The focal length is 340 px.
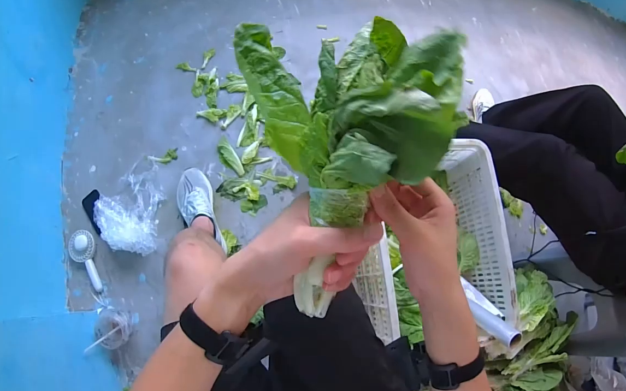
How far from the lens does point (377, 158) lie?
214 millimetres

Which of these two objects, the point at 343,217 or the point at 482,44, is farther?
the point at 482,44

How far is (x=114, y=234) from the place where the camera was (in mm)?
851

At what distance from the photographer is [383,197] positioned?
0.926ft

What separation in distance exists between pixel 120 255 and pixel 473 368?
0.97 metres

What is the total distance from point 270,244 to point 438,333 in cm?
18.9

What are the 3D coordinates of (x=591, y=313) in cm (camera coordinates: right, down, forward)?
(123.1, 46.2, 103.1)

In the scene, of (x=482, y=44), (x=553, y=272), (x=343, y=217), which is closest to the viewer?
(x=343, y=217)

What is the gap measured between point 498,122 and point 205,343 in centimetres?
112.4

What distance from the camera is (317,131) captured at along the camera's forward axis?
25.5 cm

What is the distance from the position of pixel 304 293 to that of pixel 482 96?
3.931 feet

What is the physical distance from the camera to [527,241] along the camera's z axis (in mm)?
1100

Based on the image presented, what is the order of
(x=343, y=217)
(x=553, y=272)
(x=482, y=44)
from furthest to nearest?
(x=482, y=44) > (x=553, y=272) > (x=343, y=217)

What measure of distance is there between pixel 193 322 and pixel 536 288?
87.5 cm

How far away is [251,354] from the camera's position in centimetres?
31.6

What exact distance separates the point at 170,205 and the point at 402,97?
36.14 inches

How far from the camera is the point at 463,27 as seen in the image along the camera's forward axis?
52.29 inches

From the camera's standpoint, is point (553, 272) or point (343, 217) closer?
point (343, 217)

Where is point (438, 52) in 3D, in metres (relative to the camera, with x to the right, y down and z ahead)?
(0.089, -0.109, 0.220)

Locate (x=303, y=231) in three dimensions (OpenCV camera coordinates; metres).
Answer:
(-0.008, 0.028, 0.258)

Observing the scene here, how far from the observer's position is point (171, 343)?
0.893ft

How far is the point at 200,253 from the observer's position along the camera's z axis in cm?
44.9
